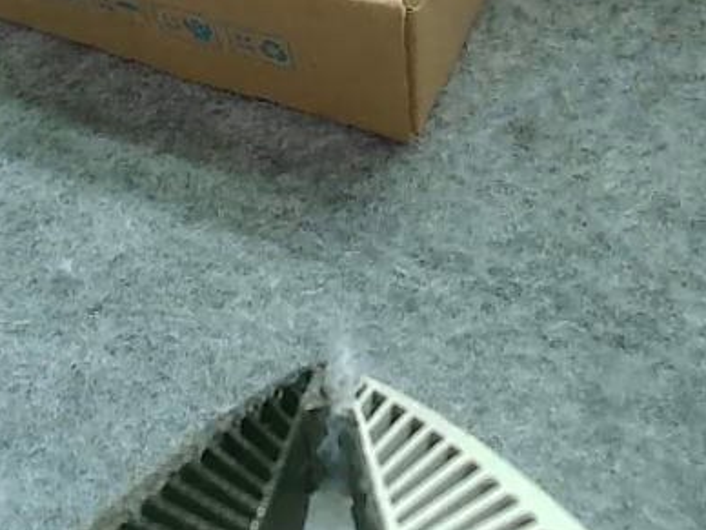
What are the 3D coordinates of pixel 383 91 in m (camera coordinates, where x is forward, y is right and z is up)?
(0.214, 0.008, 0.045)

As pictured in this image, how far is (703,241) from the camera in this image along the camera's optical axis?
0.21m

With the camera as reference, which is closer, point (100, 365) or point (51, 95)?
point (100, 365)

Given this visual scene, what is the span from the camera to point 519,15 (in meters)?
0.25

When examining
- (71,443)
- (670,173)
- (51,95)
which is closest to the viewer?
(71,443)

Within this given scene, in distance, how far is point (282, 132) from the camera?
0.773 feet

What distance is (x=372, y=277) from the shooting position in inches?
8.32

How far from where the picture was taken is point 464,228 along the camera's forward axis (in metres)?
0.22

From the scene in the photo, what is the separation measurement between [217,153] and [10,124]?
6.5cm

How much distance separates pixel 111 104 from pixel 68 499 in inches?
4.58

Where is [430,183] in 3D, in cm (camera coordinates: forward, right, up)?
(22.4, 2.1, 2.2)

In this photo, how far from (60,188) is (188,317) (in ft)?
0.19

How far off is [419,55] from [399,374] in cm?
7.8

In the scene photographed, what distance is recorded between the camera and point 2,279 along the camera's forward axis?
8.66 inches

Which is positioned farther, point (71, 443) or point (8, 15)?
point (8, 15)

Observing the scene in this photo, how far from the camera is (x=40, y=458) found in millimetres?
195

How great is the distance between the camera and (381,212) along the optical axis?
0.724ft

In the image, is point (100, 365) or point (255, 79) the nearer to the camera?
point (100, 365)

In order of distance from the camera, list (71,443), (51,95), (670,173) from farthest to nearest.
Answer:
(51,95)
(670,173)
(71,443)

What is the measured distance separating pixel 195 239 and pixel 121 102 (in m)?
0.06

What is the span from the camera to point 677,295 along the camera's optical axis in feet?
0.67

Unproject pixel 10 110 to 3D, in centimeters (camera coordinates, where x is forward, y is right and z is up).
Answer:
(24.8, -10.3, 4.6)

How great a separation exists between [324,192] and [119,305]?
0.06 meters
